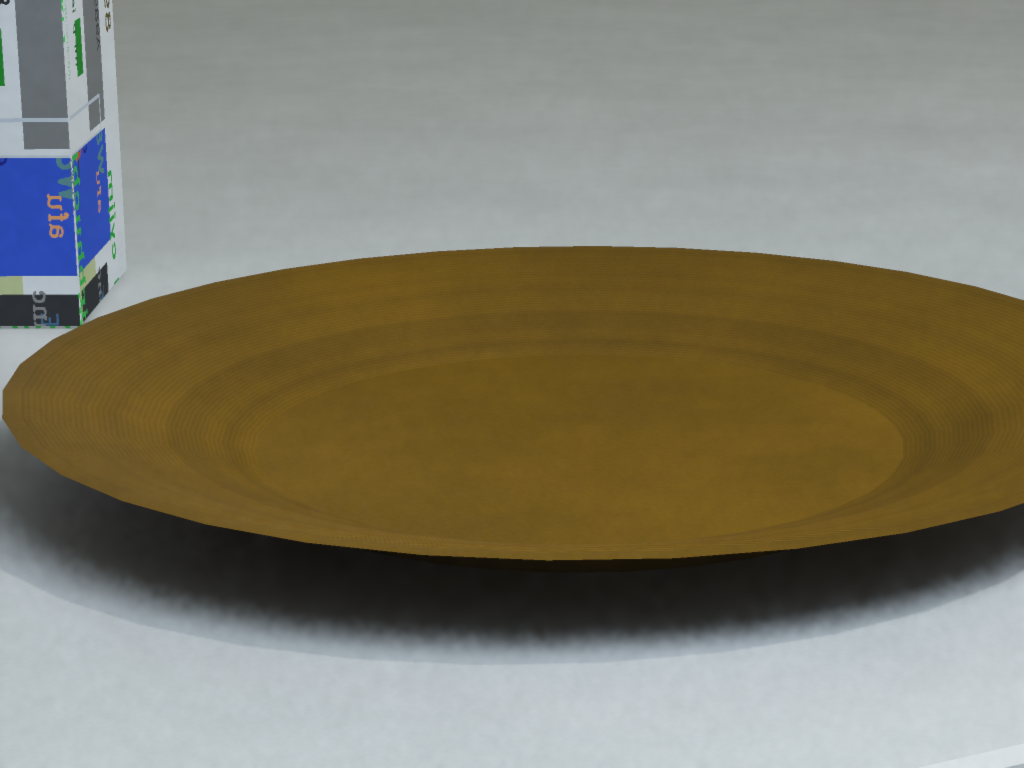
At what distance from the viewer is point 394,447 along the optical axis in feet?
1.586

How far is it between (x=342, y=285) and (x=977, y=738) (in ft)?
0.812

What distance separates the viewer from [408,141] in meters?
0.839

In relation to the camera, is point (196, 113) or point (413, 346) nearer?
point (413, 346)

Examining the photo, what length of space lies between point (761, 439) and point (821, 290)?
0.275ft

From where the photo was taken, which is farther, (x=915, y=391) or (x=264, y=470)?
(x=915, y=391)

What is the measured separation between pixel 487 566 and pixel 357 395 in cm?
10.4

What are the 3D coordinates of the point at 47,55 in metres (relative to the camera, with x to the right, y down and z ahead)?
(-0.109, -0.077, 0.576)

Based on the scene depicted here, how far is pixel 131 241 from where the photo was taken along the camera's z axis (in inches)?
27.13

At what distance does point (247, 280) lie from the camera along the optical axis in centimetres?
56.1

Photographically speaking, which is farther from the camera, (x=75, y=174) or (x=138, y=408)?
(x=75, y=174)

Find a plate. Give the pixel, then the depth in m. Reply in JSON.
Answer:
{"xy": [546, 405], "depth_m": 0.511}

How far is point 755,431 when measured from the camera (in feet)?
1.612

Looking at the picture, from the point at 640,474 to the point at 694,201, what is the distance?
0.922 ft

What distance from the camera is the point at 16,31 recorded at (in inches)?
22.61

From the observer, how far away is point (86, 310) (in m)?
0.600

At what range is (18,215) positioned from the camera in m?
0.586

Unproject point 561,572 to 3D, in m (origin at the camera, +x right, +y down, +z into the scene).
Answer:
(0.009, 0.033, 0.425)
